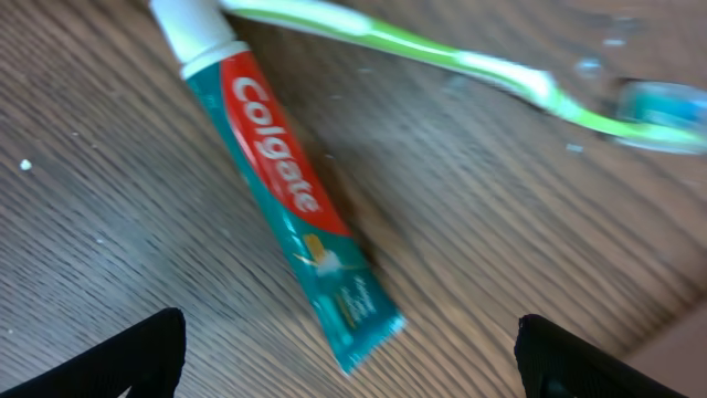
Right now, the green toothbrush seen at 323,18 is 9.6 centimeters from the gripper tips.
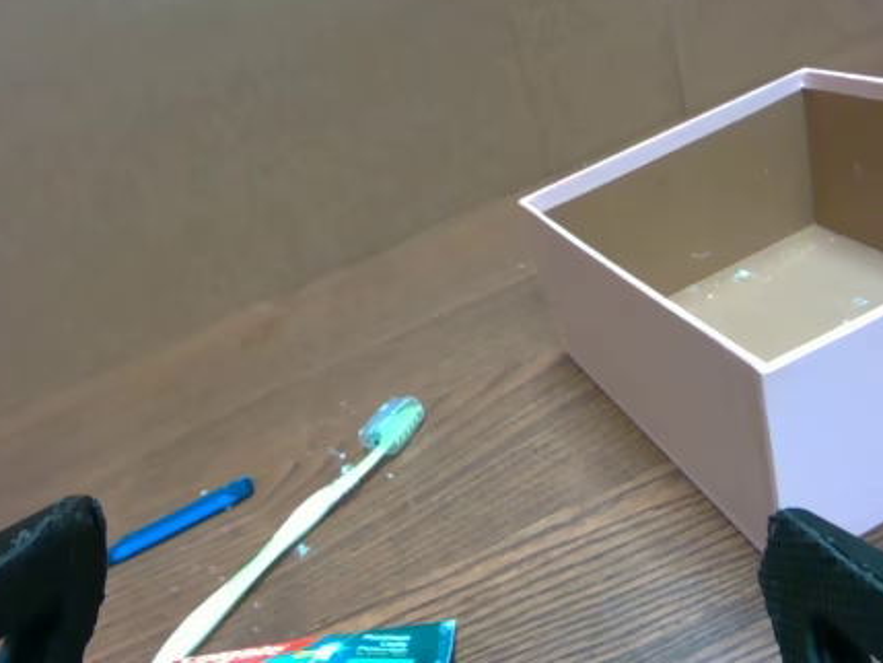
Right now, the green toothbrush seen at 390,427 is 29.2 centimeters from the gripper tips.
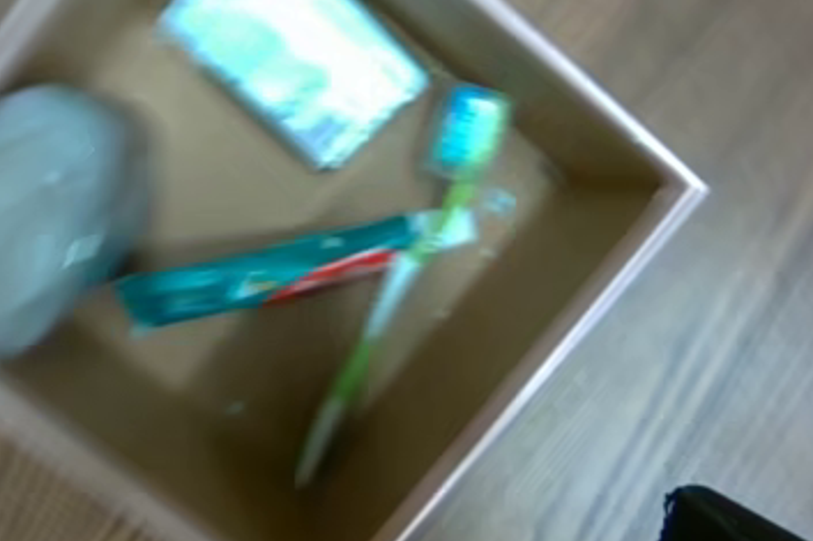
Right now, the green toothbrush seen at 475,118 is 21.2 centimeters from the gripper tips.
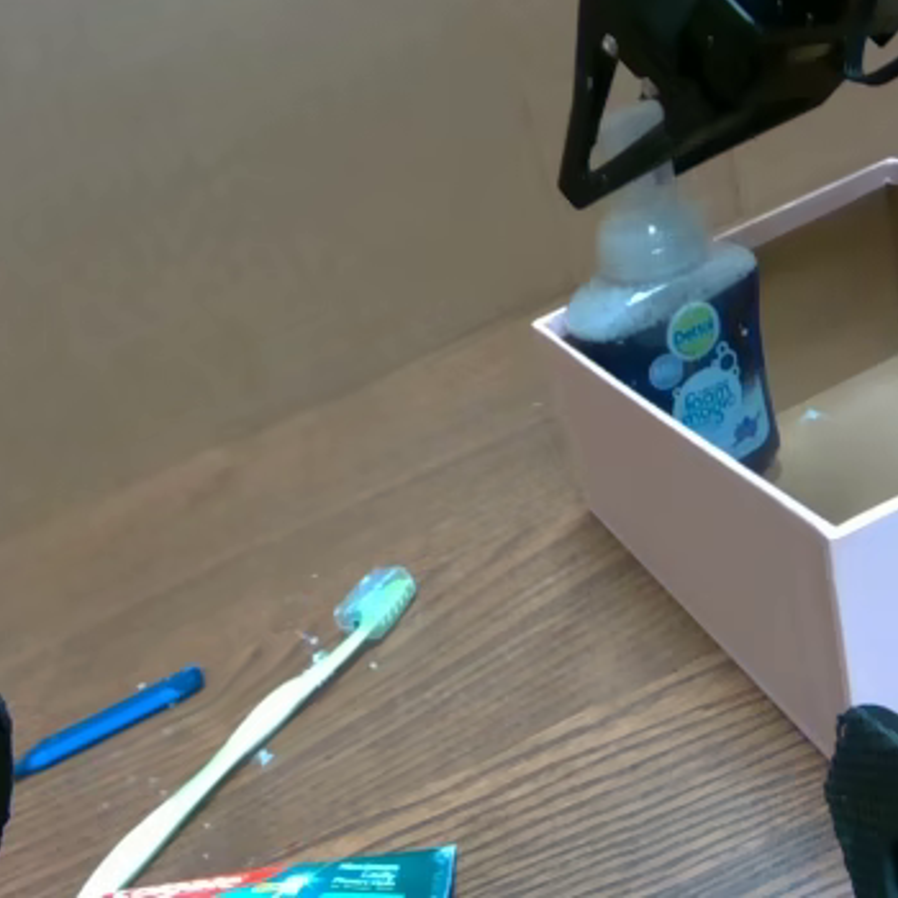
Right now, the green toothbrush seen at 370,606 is 29.3 centimeters from the gripper tips.
